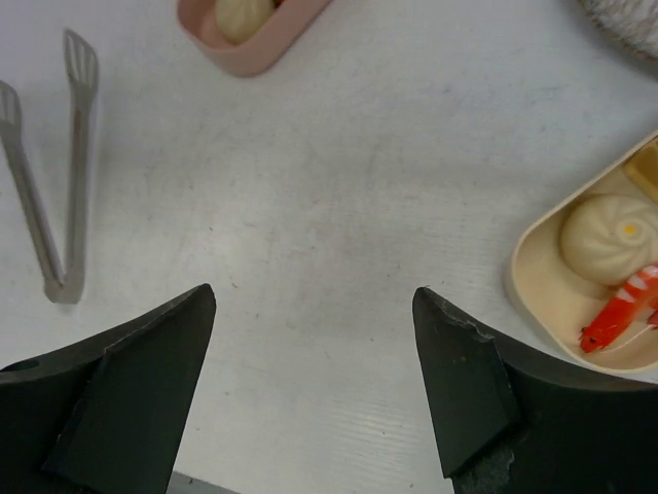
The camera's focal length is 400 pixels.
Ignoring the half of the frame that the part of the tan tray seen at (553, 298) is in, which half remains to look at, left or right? left
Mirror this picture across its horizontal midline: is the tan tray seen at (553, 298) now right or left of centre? right
